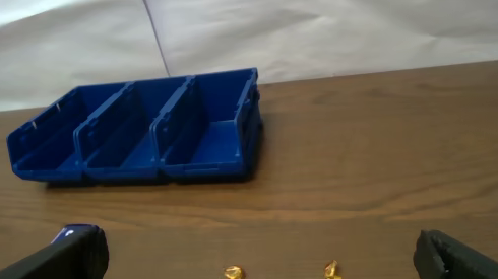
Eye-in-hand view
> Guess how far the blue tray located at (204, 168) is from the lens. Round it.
Seen from the camera, the blue tray located at (204, 168) lies at a depth of 37 cm.
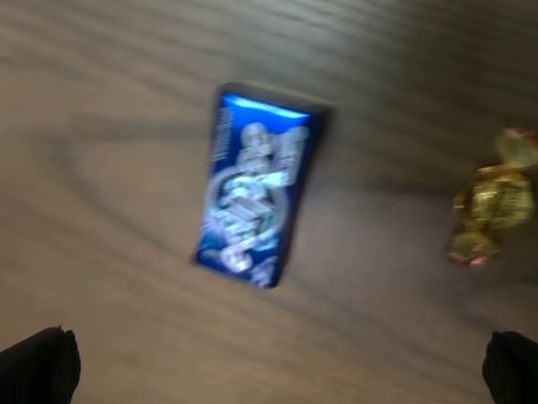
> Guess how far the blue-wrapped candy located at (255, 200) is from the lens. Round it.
Seen from the camera, the blue-wrapped candy located at (255, 200) lies at a depth of 17 cm.
